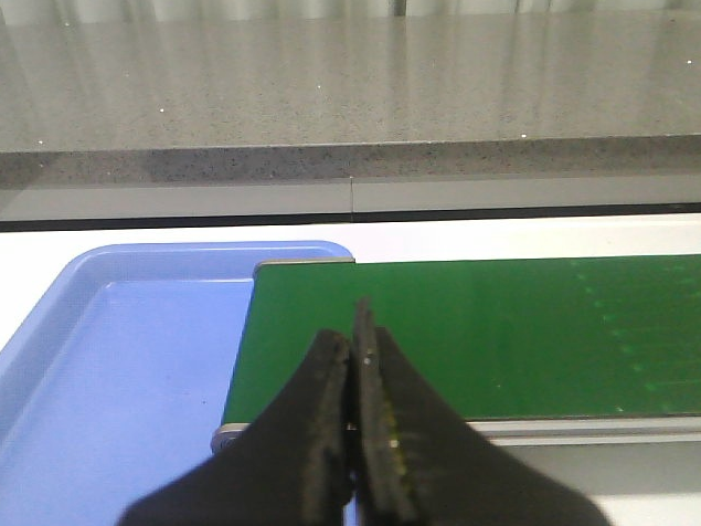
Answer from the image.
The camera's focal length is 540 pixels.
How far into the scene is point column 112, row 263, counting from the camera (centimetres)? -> Approx. 49.7 cm
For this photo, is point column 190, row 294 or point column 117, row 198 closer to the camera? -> Point column 190, row 294
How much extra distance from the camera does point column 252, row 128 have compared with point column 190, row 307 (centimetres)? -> Approx. 9.5 cm
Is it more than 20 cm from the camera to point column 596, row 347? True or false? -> True
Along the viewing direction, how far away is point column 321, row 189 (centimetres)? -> Approx. 57.0 cm
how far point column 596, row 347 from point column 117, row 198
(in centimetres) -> Approx. 47.3 cm
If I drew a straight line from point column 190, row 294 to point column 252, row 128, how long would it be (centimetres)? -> Approx. 19.2 cm
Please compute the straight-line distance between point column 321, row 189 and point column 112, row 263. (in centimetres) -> Approx. 21.4 cm
